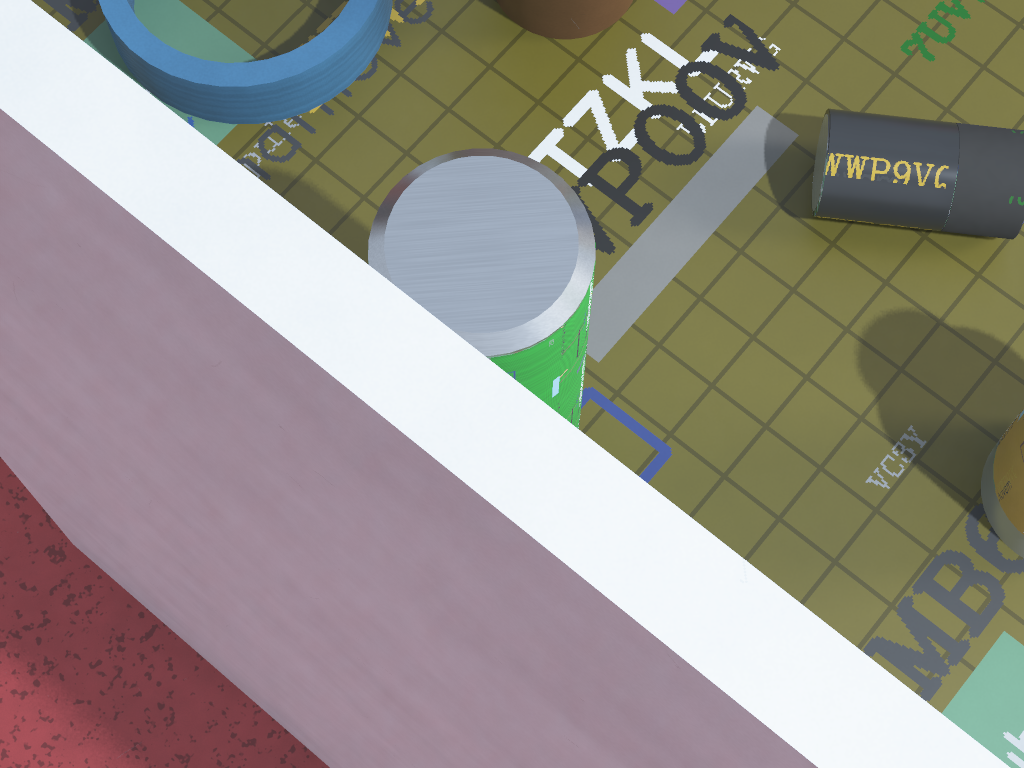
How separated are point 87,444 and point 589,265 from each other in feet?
1.073

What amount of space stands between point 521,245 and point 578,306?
1.9cm

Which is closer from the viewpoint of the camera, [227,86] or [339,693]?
[227,86]

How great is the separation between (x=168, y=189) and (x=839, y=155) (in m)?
0.267

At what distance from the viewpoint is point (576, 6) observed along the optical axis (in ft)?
1.894

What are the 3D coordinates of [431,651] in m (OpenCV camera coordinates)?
(-0.022, 0.072, 0.501)

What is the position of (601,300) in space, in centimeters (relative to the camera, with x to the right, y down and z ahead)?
(2.7, -2.6, 57.0)

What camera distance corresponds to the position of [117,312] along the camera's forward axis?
0.429 meters

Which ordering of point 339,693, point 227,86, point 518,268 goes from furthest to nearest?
point 339,693, point 227,86, point 518,268

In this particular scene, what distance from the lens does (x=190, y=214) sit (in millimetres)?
337

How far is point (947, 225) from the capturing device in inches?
22.04

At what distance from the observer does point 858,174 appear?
1.809 ft

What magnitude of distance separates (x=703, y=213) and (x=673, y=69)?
5.2 centimetres

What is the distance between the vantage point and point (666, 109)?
593 millimetres

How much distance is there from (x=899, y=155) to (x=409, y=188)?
182 millimetres

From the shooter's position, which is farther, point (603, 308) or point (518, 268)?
point (603, 308)

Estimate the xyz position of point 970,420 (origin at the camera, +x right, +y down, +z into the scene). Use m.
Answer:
(0.137, 0.011, 0.556)

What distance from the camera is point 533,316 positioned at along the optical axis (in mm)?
423

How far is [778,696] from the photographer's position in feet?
1.006

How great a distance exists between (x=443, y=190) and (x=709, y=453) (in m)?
0.155

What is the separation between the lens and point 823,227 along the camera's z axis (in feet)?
1.898

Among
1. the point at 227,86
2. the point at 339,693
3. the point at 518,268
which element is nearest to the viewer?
the point at 518,268

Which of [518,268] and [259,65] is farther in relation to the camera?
[259,65]
